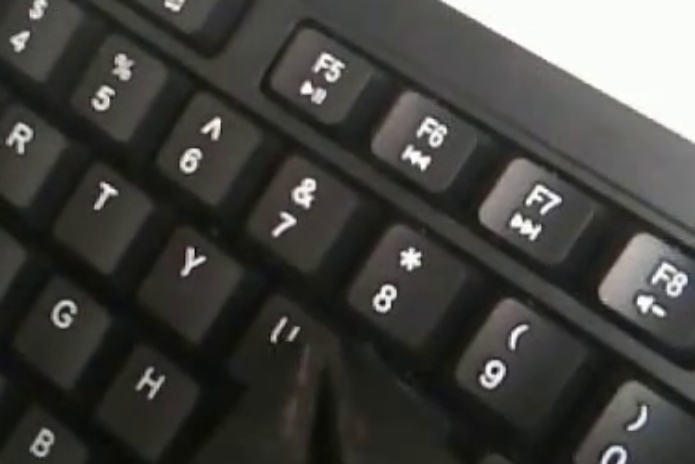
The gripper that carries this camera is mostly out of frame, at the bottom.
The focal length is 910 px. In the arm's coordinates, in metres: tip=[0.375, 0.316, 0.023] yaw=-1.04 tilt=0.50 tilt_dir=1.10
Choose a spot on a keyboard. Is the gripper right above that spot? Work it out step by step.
Keyboard: pixel (86, 140)
Going straight down, the gripper lands at: (348, 434)
Error right in the picture ≈ -0.048 m
Error up in the picture ≈ 0.045 m
Picture right, in the arm's axes = (cos(yaw), sin(yaw)) = (cos(-1.04), sin(-1.04)) = (0.506, -0.862)
Picture up, in the arm's axes = (-sin(yaw), cos(yaw)) = (0.862, 0.506)
Move = error right × picture right + error up × picture up = -0.048 × (0.506, -0.862) + 0.045 × (0.862, 0.506) = (0.015, 0.064) m
New position = tip + move = (0.375, 0.316) + (0.015, 0.064) = (0.390, 0.380) m
Distance to move = √(0.015² + 0.064²) = 0.066 m
Lined up (within 0.02 m)? 0.066 ≥ 0.02, so no
